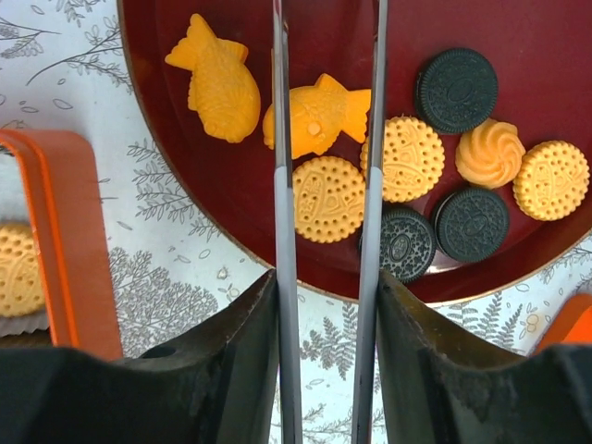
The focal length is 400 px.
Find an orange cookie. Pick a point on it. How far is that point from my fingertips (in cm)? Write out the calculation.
Where the fingertips would meet: pixel (328, 275), depth ≈ 14.9 cm
Orange cookie: pixel (327, 179), depth ≈ 22.1 cm
Ahead = object depth - fingertip depth = 22.1 - 14.9 = 7.2 cm
Right of the fingertips ≈ -0.1 cm
Down from the fingertips ≈ -4.4 cm
Distance = √(ahead² + right² + down²) = √(7.2² + (-0.1)² + (-4.4)²) = 8.4 cm
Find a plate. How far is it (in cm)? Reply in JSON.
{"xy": [589, 57], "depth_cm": 23.8}
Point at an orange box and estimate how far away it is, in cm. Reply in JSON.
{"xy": [53, 153], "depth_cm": 17.1}
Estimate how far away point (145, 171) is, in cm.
21.9
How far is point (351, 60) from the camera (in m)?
0.218
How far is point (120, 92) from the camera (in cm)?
20.8
